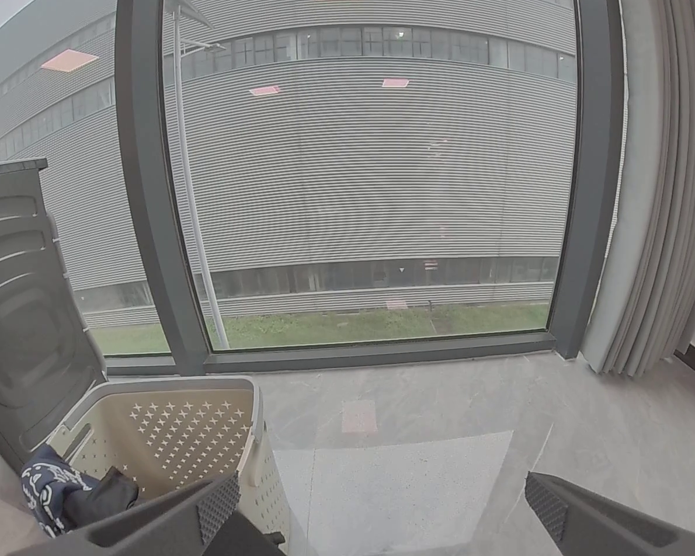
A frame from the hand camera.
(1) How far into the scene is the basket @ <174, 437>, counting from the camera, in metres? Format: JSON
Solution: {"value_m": 0.534}
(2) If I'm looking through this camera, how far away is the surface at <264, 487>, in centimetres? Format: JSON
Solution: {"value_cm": 39.8}
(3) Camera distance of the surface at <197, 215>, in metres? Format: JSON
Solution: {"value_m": 1.010}
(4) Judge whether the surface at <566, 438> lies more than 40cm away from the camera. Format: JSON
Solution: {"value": true}
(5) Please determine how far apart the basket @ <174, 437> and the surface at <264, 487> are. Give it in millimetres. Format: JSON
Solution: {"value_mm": 268}
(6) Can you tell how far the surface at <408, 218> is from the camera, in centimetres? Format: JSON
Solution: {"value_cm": 102.0}
